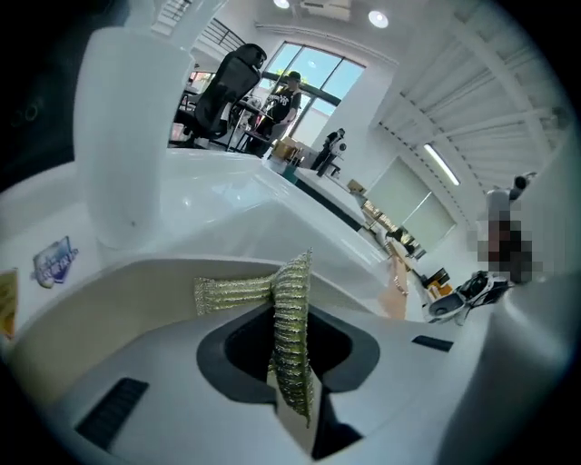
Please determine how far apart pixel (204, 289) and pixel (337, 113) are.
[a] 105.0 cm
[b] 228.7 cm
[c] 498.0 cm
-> c
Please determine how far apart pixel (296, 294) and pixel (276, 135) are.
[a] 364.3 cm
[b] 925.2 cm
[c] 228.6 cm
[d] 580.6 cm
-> c
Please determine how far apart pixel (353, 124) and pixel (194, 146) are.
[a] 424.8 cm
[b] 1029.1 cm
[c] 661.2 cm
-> a
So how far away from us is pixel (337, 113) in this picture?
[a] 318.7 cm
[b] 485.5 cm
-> a
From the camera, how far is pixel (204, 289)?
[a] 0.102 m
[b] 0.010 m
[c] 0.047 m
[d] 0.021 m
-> a
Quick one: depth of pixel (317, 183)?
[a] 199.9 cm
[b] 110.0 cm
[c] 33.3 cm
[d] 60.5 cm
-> d
